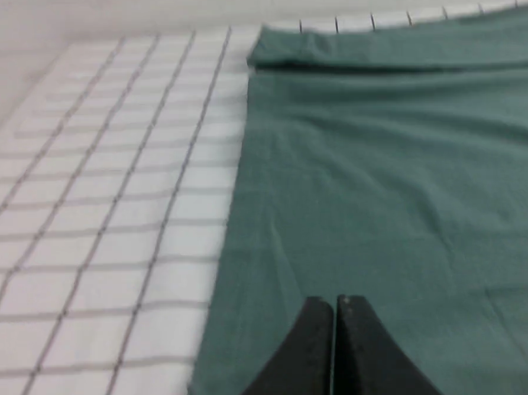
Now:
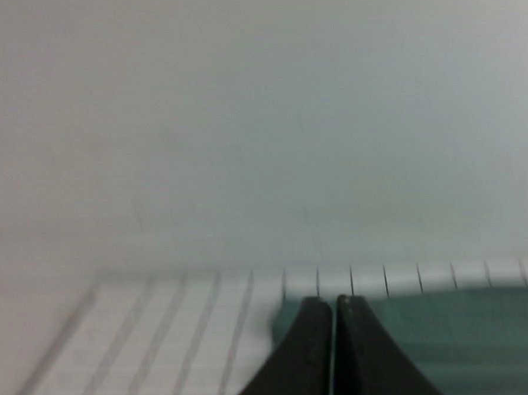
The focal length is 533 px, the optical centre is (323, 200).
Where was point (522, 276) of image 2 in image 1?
[515, 3]
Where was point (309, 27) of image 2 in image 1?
out of view
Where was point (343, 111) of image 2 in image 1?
out of view
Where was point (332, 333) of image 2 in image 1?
on the gripper
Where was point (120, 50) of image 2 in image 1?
out of view
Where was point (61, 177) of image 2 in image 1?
out of view
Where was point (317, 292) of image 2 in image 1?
[299, 34]
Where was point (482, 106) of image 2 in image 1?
out of view
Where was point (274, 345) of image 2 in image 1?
[255, 64]
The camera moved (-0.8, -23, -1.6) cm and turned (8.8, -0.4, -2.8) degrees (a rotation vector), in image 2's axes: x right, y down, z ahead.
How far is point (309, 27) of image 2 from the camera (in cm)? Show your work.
In image 1: out of view, so can't triangulate
Depth ≈ 59.9 cm
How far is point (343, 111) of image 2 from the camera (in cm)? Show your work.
In image 1: out of view, so can't triangulate
Depth ≈ 65.7 cm
